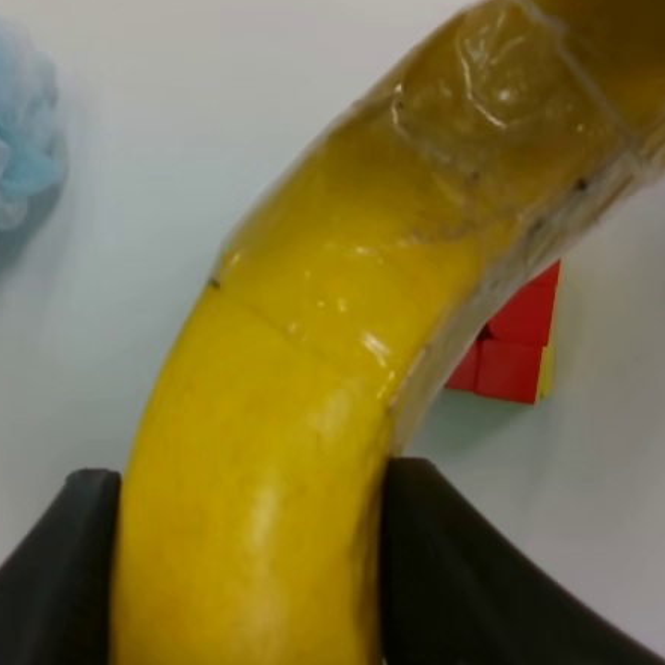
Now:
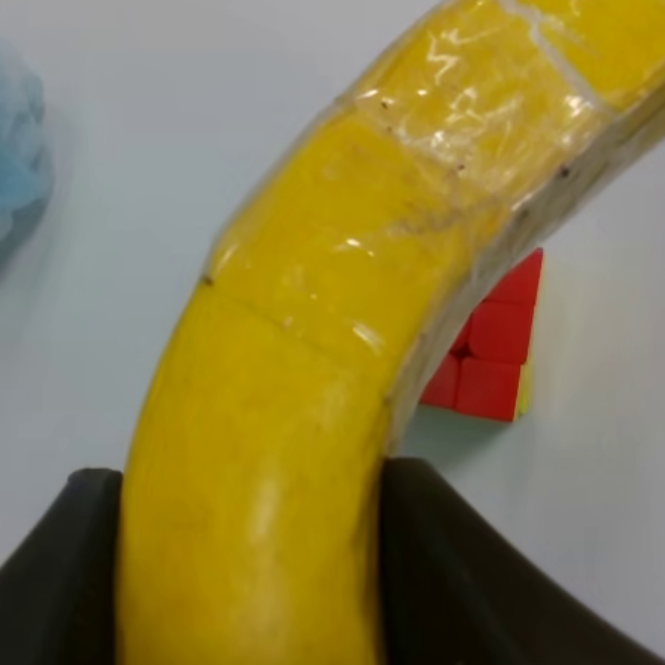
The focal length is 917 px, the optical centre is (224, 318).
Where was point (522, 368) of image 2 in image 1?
[544, 350]
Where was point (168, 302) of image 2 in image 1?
[183, 287]
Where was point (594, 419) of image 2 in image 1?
[616, 402]
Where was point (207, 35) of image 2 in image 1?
[221, 18]
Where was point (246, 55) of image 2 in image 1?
[261, 37]
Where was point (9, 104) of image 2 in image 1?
[24, 89]
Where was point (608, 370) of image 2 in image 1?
[630, 352]
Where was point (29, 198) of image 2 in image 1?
[44, 184]
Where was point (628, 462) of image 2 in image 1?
[650, 444]
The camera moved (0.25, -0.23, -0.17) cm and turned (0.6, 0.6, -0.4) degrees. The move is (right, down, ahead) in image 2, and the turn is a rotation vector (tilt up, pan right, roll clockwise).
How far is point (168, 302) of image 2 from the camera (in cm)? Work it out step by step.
Match in image 1: (183, 287)
Lens distortion: small
Corrected for the turn = (183, 287) rotated by (-0.6, -0.6, 0.4) degrees = (174, 296)
Shift in x = 174 - 168 = 6 px, too small to triangulate
Depth by eye ≈ 38.3 cm
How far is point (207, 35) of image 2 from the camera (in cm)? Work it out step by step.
Match in image 1: (221, 18)
Lens distortion: small
Corrected for the turn = (221, 18) rotated by (-0.6, -0.6, 0.4) degrees = (213, 29)
Shift in x = 213 - 207 = 6 px, too small to triangulate
Depth by eye ≈ 38.7 cm
